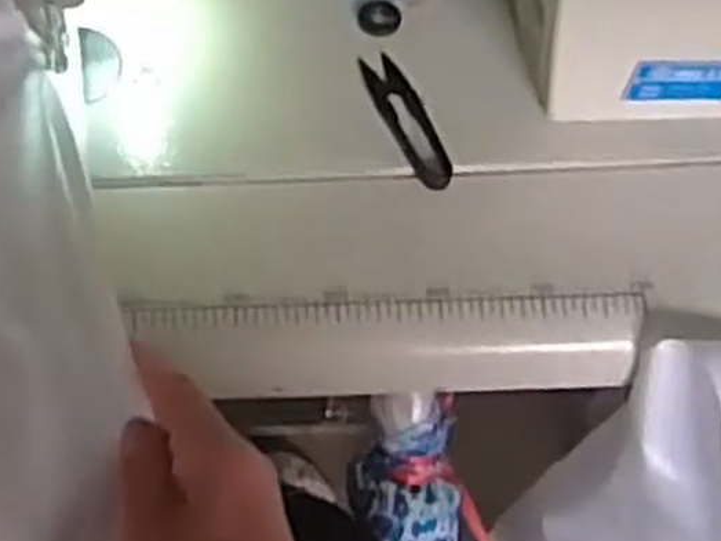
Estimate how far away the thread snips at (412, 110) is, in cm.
61.1
